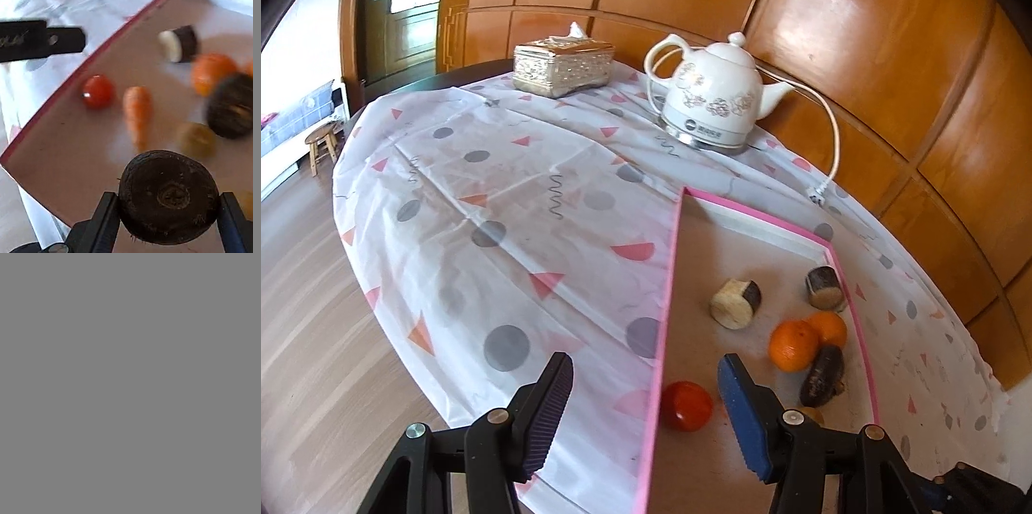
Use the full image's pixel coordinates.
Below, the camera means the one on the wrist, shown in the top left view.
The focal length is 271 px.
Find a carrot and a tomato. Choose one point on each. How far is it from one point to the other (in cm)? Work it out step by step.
Carrot: at (138, 111), depth ≈ 19.8 cm
Tomato: at (98, 91), depth ≈ 20.6 cm
Gap across the image ≈ 3.7 cm
Depth gap = 20.6 - 19.8 = 0.8 cm
Total distance = sqrt(gap across the image^2 + depth gap^2) = sqrt(3.7^2 + 0.8^2) = 3.8 cm
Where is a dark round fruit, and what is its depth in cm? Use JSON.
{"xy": [169, 197], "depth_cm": 10.3}
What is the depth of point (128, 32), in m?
0.251
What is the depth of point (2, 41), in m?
0.093
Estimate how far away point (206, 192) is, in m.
0.105
